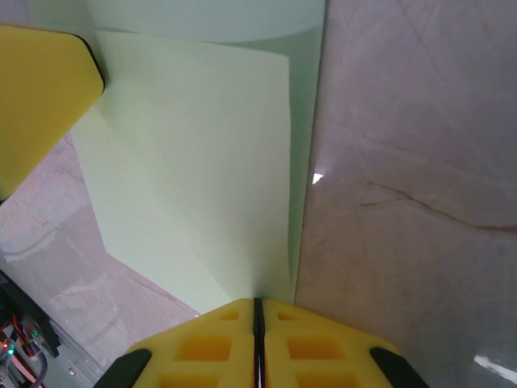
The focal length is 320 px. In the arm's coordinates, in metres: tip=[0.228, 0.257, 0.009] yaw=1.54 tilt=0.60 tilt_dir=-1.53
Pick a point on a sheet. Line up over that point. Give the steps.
Sheet: at (202, 162)
Going straight down, the gripper lands at: (263, 310)
Gap right in the image ≈ -0.017 m
Gap up in the image ≈ 0.044 m
Image right, in the arm's axes = (cos(yaw), sin(yaw)) = (cos(1.54), sin(1.54)) = (0.031, 1.000)
Image up, in the arm's axes = (-sin(yaw), cos(yaw)) = (-1.000, 0.031)
Move = gap right · image right + gap up · image up = -0.017 · (0.031, 1.000) + 0.044 · (-1.000, 0.031) = (-0.045, -0.016) m
Target = tip + move = (0.228, 0.257) + (-0.045, -0.016) = (0.183, 0.241) m
Length of the move = √((-0.045)² + (-0.016)²) = 0.048 m
Lined up before the move (within 0.02 m)? 0.048 ≥ 0.02, so no
